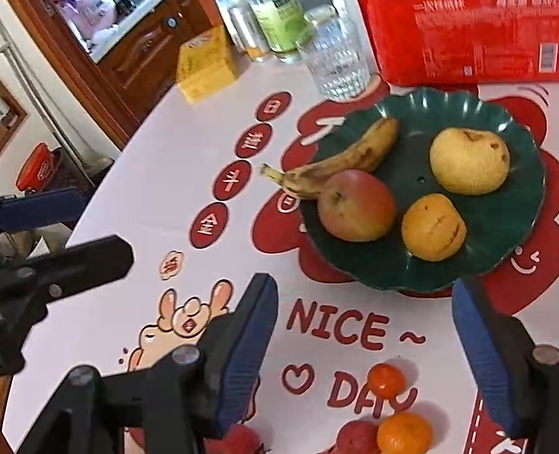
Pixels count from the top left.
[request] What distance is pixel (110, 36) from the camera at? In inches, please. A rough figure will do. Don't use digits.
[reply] Forty-eight inches
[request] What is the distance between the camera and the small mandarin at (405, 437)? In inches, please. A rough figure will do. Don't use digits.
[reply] Nine inches
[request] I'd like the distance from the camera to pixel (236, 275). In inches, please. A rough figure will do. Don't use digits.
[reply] Sixteen inches
